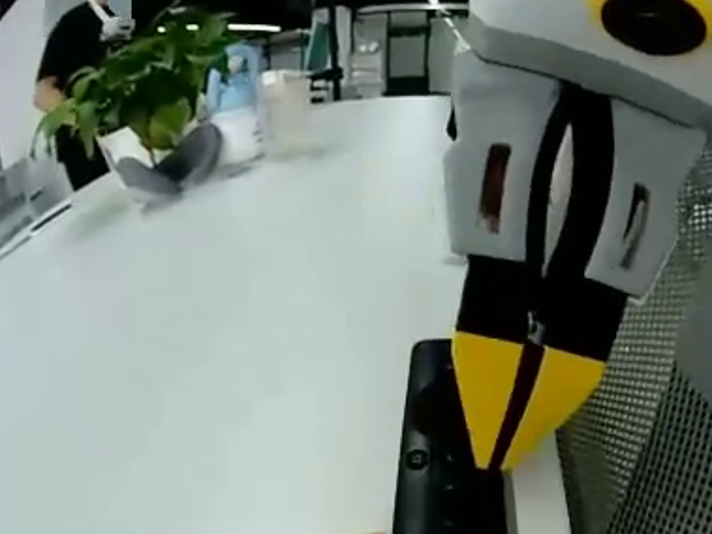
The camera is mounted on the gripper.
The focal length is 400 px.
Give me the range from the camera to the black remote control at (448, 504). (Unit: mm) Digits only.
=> 102
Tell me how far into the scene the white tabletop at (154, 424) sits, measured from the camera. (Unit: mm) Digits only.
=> 178
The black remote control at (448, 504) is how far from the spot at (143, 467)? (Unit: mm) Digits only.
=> 144
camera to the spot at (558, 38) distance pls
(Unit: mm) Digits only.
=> 77
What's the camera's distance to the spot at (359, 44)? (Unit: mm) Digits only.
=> 5994
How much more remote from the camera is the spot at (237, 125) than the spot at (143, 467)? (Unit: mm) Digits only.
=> 448
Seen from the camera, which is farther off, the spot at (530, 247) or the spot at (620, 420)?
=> spot at (620, 420)
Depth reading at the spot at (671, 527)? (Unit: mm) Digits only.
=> 99
